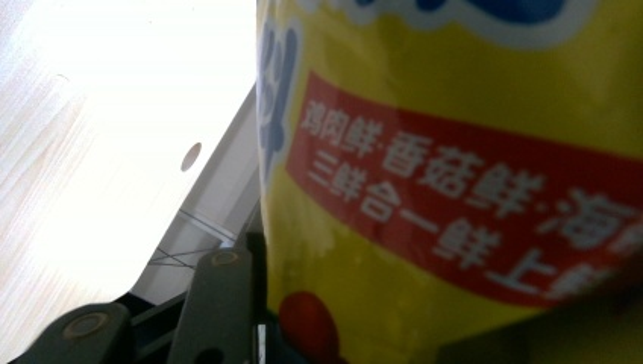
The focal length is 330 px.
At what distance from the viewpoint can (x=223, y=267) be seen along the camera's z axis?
79mm
